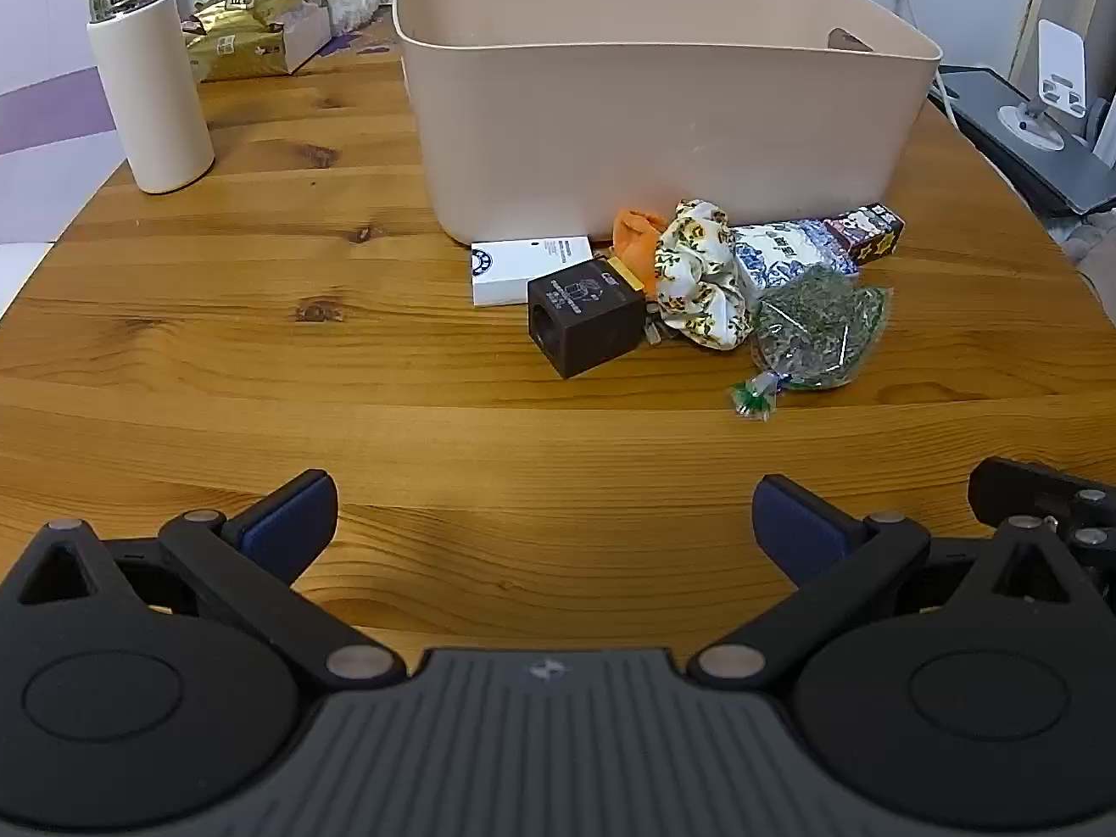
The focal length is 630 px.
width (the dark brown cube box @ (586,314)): 0.05 m.
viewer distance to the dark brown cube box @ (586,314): 0.25 m.
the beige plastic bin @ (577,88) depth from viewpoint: 0.25 m.
